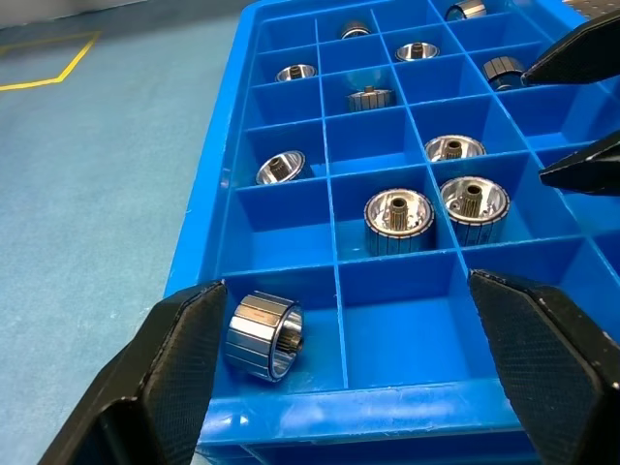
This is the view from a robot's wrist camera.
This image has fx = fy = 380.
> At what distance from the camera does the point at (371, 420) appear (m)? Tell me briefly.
Roughly 0.105 m.
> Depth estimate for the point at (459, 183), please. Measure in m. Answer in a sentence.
It's roughly 0.197 m from the lens.
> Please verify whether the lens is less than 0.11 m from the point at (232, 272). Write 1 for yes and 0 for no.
0
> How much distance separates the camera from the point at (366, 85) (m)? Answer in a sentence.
That's 0.274 m.
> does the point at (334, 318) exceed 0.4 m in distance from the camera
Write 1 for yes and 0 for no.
0
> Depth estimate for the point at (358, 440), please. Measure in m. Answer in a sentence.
It's 0.104 m away.
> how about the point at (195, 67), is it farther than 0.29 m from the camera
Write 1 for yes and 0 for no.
1
